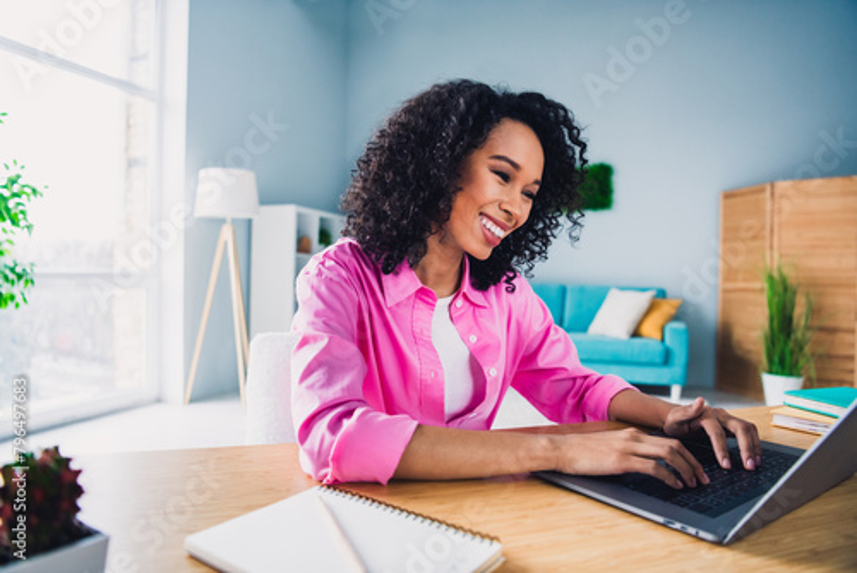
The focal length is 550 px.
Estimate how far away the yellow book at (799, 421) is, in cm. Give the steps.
Edges: (770, 410), (834, 423)
True span ≈ 12.8 cm
Apparent span = sqrt((834 - 770)^2 + (423 - 410)^2) = 65 px
Distance from the camera = focal length * true span / apparent span = 550 * 12.8 / 65 = 108.3 cm
